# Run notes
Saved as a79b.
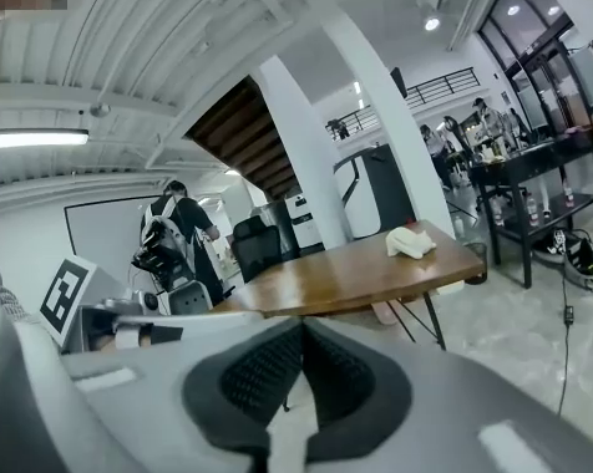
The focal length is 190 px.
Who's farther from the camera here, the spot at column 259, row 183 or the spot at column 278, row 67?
spot at column 259, row 183
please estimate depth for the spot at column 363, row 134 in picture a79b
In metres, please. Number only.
5.44
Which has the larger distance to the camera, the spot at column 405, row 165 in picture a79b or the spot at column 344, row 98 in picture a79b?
spot at column 344, row 98 in picture a79b
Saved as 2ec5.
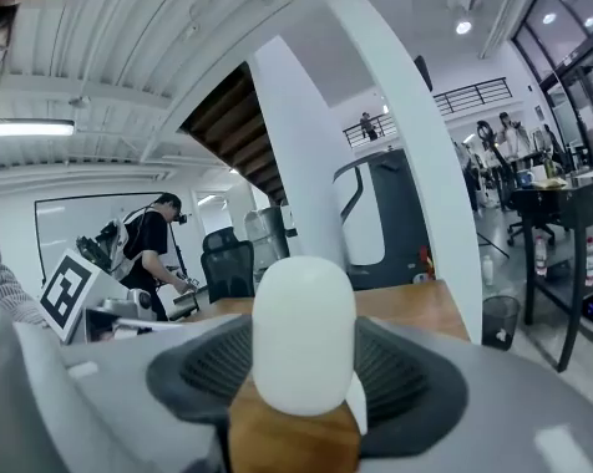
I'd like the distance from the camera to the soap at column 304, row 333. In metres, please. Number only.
0.09
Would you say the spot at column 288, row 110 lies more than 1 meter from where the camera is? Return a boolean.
true
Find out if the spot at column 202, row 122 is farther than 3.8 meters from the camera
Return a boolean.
false
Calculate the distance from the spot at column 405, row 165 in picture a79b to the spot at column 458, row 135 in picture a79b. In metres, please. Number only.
1.32
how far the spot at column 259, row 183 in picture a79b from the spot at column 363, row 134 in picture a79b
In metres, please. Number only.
4.21
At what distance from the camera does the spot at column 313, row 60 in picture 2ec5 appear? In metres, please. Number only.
3.53
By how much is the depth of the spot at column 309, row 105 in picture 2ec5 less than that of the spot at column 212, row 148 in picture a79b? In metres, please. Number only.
0.53
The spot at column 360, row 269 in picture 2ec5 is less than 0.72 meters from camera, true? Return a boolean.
false
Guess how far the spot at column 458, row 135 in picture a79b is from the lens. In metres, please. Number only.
1.52
